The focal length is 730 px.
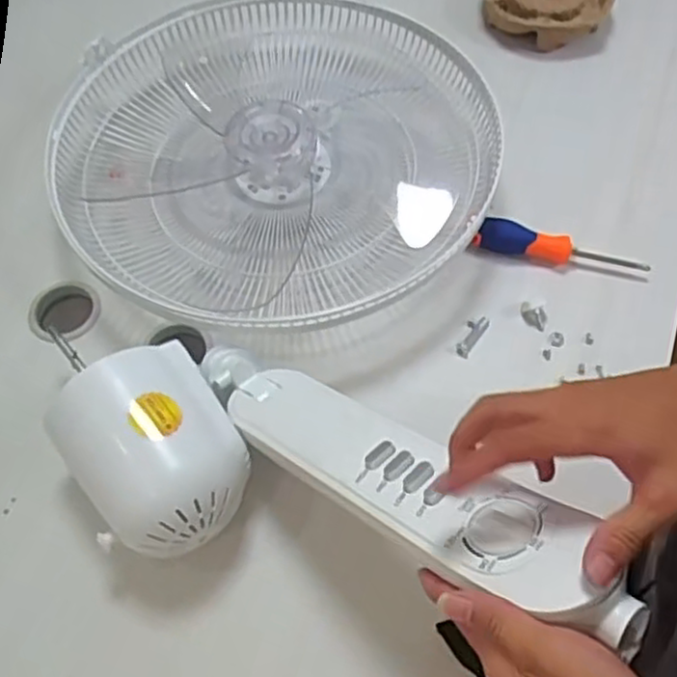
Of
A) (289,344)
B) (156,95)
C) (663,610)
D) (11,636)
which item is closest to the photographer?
(663,610)

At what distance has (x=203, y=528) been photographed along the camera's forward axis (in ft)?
1.785

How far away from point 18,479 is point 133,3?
164.0cm

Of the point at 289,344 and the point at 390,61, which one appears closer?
the point at 289,344

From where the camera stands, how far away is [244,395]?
0.600 meters

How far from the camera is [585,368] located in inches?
26.78

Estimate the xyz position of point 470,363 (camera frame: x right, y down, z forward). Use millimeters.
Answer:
(124, 23, 687)

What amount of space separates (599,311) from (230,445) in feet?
1.261

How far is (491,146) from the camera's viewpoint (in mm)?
720

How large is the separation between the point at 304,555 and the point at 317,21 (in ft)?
1.934

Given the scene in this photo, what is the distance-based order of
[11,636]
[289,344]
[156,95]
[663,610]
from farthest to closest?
[156,95] > [289,344] > [11,636] > [663,610]

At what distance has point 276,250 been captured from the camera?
0.706 metres

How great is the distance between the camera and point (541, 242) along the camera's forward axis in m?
0.727

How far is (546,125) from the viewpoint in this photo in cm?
86.6

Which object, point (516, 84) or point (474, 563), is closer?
point (474, 563)

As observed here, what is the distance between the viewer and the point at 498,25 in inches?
34.52

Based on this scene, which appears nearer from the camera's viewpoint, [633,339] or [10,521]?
[10,521]

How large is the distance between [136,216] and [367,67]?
0.327m

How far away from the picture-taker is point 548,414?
0.405 metres

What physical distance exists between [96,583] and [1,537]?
0.093 metres

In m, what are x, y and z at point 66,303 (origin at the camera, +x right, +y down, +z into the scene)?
(-0.266, -0.034, 0.717)

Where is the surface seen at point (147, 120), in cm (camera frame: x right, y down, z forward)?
(-20.8, -23.7, 79.5)

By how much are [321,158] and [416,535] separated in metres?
0.441
